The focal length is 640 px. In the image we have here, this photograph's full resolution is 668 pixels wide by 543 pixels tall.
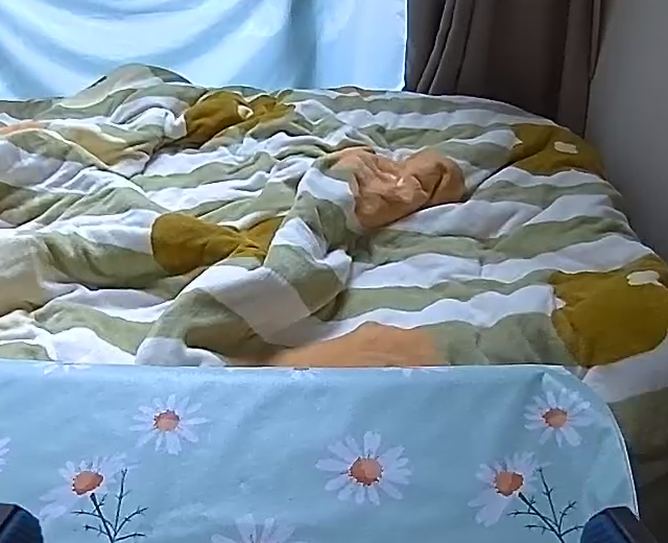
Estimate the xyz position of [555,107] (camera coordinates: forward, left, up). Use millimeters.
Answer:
(1524, -562, 424)

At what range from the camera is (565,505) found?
1.293 feet

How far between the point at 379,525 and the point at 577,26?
1.32 metres

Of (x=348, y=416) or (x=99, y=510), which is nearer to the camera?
(x=99, y=510)

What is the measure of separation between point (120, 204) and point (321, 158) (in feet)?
1.06

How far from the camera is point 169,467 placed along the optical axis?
41.3 cm

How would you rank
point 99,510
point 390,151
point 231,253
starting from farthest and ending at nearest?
1. point 390,151
2. point 231,253
3. point 99,510

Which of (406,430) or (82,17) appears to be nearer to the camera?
(406,430)

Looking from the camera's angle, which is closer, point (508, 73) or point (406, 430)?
point (406, 430)

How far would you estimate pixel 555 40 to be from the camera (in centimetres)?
143.0

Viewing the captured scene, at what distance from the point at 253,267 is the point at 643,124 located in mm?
899

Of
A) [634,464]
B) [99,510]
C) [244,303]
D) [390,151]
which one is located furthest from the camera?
[390,151]

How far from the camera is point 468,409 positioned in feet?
1.51

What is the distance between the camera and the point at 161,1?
1464mm

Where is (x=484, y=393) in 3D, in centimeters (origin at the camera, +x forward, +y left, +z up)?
(47.7, -11.6, -9.2)

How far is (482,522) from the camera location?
1.264ft

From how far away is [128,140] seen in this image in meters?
1.15

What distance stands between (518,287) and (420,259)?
0.544ft

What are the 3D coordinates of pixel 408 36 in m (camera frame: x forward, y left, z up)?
(1.504, -0.186, 0.583)

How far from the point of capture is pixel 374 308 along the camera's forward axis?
0.83 meters

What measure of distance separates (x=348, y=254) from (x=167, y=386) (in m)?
0.49

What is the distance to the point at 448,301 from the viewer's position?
81.1 cm

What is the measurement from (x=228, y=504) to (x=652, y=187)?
3.611 ft
